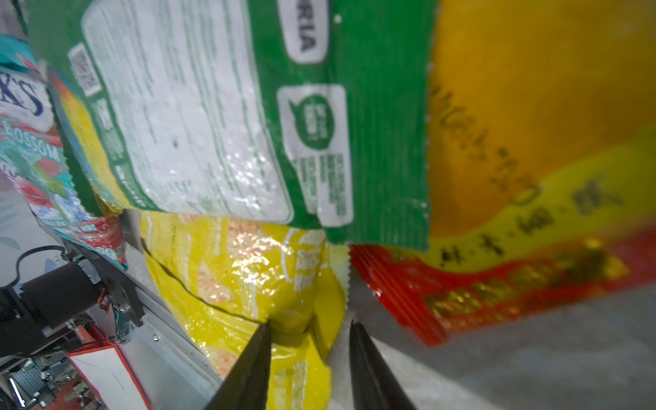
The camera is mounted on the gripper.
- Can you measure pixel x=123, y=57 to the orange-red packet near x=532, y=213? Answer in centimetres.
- around 9.9 cm
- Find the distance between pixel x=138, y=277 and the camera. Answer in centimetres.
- around 24.8 cm
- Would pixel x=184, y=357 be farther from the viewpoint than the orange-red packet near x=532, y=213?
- yep
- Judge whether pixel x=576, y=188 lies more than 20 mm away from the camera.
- yep
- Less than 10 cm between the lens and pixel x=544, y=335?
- yep
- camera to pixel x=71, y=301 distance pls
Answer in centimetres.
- around 28.1 cm
